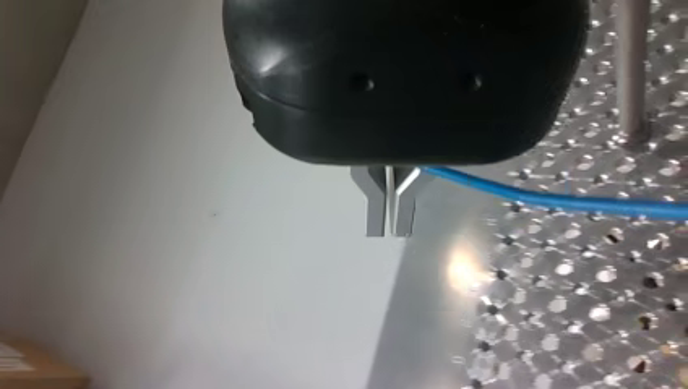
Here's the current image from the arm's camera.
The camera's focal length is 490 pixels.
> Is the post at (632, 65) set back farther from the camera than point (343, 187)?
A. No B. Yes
A
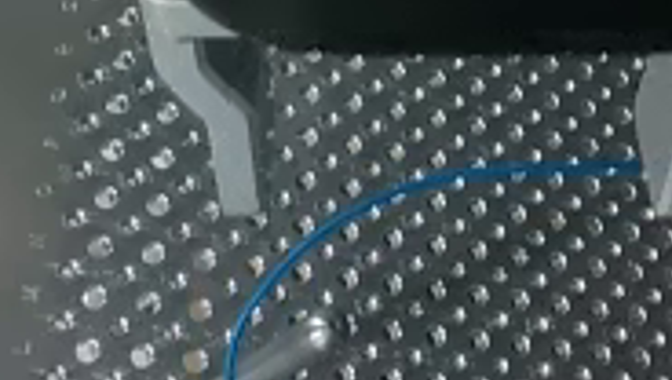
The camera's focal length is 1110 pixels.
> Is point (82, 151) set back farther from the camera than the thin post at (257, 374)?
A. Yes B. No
A
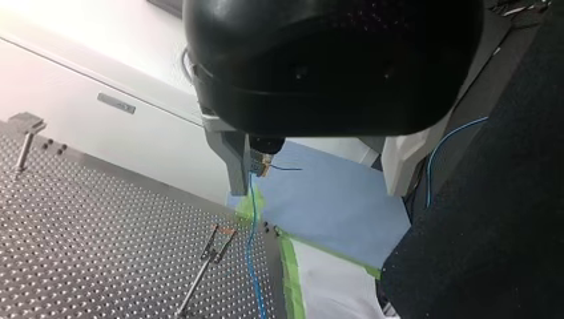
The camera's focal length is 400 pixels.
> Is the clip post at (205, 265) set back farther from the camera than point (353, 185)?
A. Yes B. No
B
